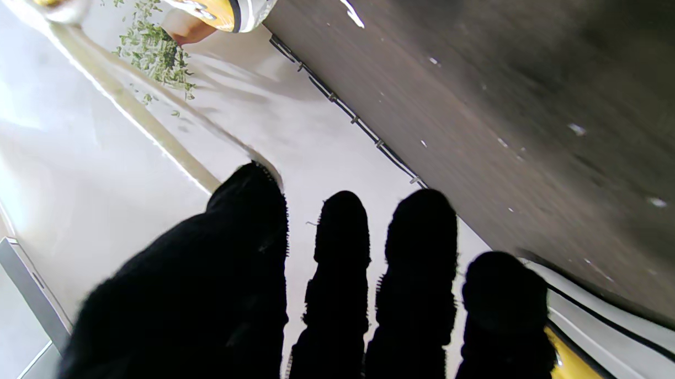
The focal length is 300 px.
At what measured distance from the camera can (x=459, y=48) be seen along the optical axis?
0.275 feet

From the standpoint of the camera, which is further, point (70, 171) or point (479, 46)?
point (70, 171)

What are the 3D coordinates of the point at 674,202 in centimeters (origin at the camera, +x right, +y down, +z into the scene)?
(7.0, 0.3, 6.3)

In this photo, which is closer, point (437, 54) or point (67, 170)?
point (437, 54)

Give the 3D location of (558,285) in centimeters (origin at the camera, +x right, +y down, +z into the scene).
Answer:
(13.5, 5.8, 18.3)

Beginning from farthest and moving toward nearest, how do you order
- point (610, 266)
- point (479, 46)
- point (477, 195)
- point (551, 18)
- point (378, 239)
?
point (378, 239)
point (477, 195)
point (610, 266)
point (479, 46)
point (551, 18)

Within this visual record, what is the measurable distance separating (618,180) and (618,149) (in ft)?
0.041

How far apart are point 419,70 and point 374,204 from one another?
1.036 feet

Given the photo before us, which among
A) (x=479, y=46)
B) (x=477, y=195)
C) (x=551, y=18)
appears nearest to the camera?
(x=551, y=18)

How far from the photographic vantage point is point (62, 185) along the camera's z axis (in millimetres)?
474

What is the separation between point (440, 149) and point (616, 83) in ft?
0.453

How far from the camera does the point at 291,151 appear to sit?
449mm

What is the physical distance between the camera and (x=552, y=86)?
67 millimetres

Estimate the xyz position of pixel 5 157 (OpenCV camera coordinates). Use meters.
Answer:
(-0.568, -0.056, 0.492)

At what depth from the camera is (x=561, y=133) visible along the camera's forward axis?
77 mm

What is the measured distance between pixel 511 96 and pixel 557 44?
2.6 centimetres

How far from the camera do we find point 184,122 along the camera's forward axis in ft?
1.529

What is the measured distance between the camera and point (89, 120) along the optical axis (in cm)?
48.0

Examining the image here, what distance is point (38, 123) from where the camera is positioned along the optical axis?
0.487 meters

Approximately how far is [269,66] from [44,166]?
1.341 ft

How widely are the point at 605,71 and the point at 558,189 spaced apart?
6.1 centimetres

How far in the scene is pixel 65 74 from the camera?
490 millimetres

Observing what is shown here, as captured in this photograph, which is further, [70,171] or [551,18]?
[70,171]
